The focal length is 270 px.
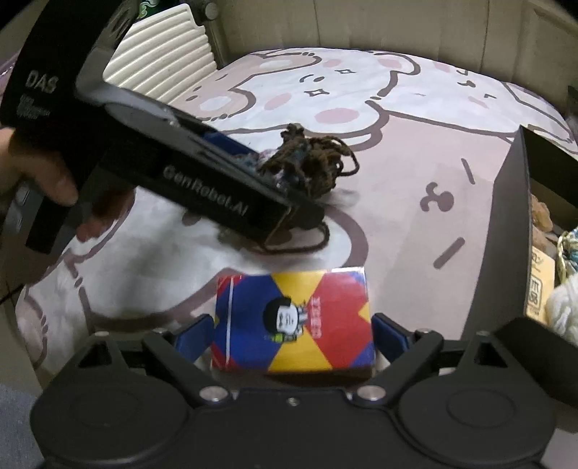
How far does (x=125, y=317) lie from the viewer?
0.602ft

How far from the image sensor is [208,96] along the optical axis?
1.311ft

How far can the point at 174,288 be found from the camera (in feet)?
0.63

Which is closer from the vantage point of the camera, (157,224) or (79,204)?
(79,204)

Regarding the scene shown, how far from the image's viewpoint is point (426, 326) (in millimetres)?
148

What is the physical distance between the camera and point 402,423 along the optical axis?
4.3 centimetres

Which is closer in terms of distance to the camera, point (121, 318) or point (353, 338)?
point (353, 338)

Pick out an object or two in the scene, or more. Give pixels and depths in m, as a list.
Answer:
- black box (506, 235): 0.130 m
- card box (293, 321): 0.126 m

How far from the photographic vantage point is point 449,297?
154 mm

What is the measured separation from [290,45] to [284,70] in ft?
0.60

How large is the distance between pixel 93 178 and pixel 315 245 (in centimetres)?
14.9

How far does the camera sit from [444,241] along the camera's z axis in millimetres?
177

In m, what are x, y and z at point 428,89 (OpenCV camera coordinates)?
(0.196, -0.236, 0.308)

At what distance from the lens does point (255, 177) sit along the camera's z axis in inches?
4.21

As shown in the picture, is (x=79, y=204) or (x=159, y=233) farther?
(x=159, y=233)

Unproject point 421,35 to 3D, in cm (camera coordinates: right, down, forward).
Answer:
(24.8, -42.1, 35.4)

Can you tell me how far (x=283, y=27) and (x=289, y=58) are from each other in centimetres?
12.9

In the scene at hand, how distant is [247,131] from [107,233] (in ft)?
0.66
